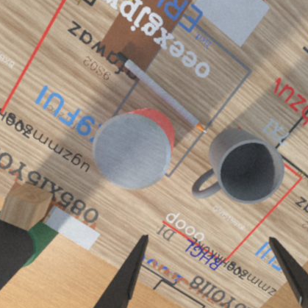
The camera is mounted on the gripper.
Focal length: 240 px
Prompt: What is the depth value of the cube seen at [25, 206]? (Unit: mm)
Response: 330

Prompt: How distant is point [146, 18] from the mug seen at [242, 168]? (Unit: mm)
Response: 230

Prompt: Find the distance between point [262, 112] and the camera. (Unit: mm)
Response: 303

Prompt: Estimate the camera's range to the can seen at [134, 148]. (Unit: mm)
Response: 222

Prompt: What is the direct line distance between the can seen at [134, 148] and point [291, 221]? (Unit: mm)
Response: 273

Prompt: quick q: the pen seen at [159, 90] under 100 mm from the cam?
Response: No.

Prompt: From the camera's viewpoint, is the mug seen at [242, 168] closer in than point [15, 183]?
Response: Yes.

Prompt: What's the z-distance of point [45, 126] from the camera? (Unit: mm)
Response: 344

